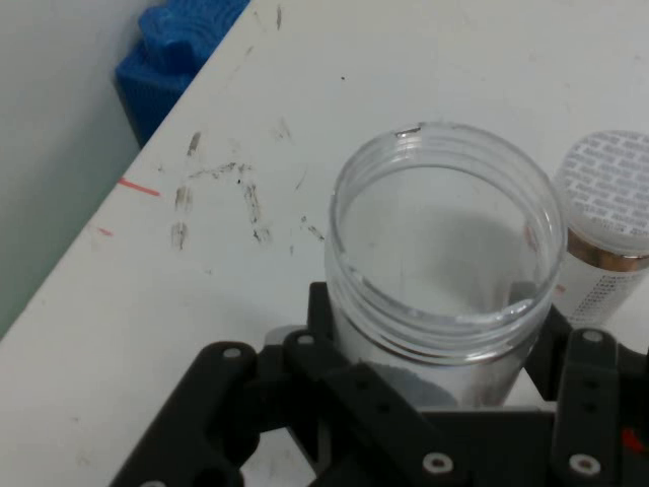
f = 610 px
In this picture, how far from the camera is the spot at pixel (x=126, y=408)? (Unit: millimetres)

351 millimetres.

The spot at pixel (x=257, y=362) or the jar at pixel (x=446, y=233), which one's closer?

The spot at pixel (x=257, y=362).

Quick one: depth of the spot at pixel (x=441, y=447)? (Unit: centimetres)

9.8 centimetres.

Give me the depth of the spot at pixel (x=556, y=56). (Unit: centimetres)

50.4 centimetres.

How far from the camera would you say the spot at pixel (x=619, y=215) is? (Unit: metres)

0.276 metres.

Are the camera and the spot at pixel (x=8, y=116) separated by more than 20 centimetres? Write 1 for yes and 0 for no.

1

